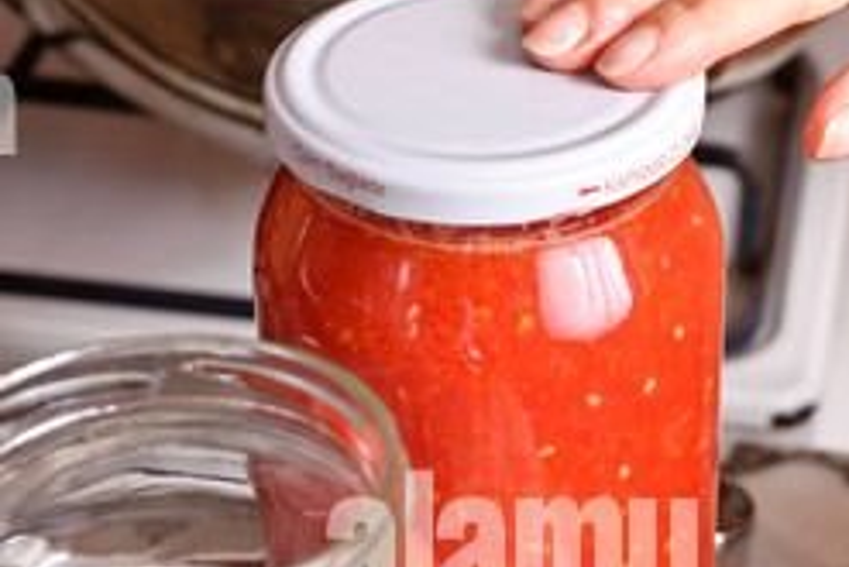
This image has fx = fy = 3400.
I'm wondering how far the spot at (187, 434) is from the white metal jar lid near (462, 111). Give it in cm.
approximately 8.0 cm
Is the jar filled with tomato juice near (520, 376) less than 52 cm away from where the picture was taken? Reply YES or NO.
NO
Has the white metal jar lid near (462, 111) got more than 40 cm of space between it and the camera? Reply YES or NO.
YES
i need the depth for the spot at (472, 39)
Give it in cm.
approximately 66.7 cm
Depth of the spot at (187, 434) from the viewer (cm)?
approximately 63.7 cm
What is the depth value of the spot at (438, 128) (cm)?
approximately 63.7 cm
